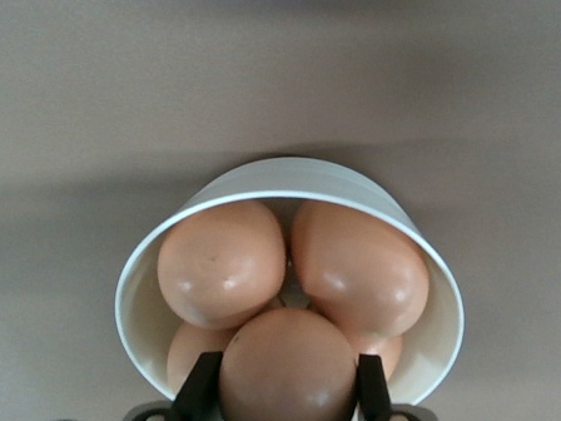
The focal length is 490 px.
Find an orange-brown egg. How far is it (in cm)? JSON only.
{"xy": [287, 377], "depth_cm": 13.0}
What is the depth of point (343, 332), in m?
0.160
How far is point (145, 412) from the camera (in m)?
0.118
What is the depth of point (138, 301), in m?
0.173
